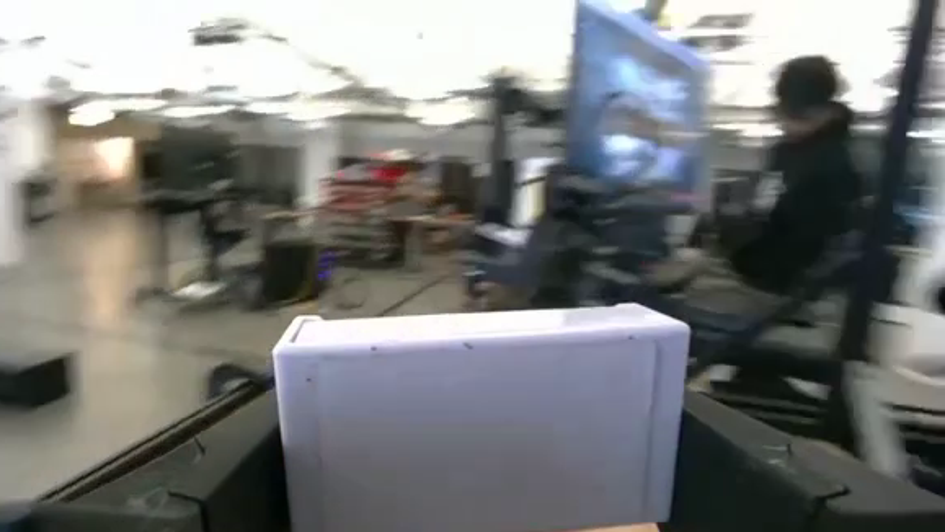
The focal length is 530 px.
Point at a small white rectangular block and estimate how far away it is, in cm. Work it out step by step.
Position in the image: (482, 420)
Edges: (282, 435), (679, 419)
Size in the image = sqrt((679 - 282)^2 + (435 - 419)^2) = 397 px
Physical size: about 6.1 cm
Depth = focal length * physical size / size in the image = 530 * 6.1 / 397 = 8.1 cm
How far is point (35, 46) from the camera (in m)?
4.56
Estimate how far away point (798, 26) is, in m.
3.39
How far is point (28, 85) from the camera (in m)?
4.63
